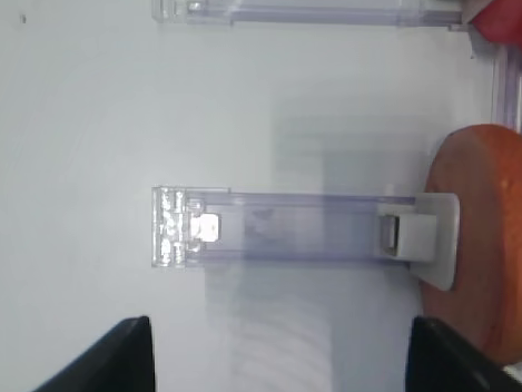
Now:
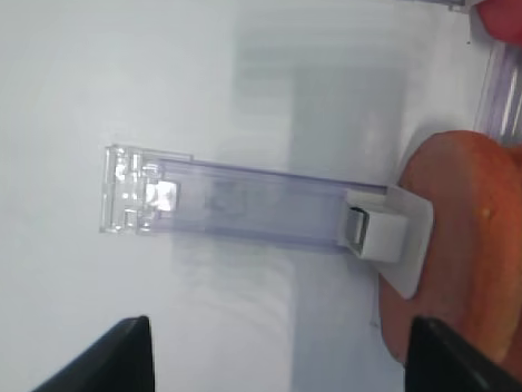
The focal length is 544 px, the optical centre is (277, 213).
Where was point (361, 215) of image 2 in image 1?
[392, 220]
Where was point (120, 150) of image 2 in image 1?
[165, 190]
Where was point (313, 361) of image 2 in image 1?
[366, 379]
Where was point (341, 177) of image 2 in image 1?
[369, 194]
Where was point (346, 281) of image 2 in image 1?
[388, 294]
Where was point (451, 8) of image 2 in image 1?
[450, 28]
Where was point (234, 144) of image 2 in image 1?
[266, 173]
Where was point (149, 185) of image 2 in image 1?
[193, 219]
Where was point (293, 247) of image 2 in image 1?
[332, 266]
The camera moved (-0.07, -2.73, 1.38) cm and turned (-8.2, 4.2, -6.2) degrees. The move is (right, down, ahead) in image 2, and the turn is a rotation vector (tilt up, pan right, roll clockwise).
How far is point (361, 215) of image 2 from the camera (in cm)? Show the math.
Match in image 1: (392, 220)
Lens distortion: small
With the camera's turn undone = (392, 220) rotated by (8.2, -4.2, 6.2) degrees = (354, 152)
Parallax in y = 152 - 215 = -63 px
Pixels from centre = 152 - 213 = -61 px
Depth = (focal length * move down - pixels from centre * move ahead) / parallax = (544 * (-2.73) - (-61) * 1.38) / (-63) = (-1485.12 - (-84.18)) / (-63) = -1400.94 / (-63) = 22.2 cm
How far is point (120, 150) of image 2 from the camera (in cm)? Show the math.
Match in image 1: (165, 190)
Lens distortion: small
With the camera's turn undone = (165, 190) rotated by (8.2, -4.2, 6.2) degrees = (128, 95)
Parallax in y = 95 - 150 = -55 px
Pixels from centre = 95 - 213 = -118 px
Depth = (focal length * move down - pixels from centre * move ahead) / parallax = (544 * (-2.73) - (-118) * 1.38) / (-55) = (-1485.12 - (-162.84)) / (-55) = -1322.28 / (-55) = 24.0 cm
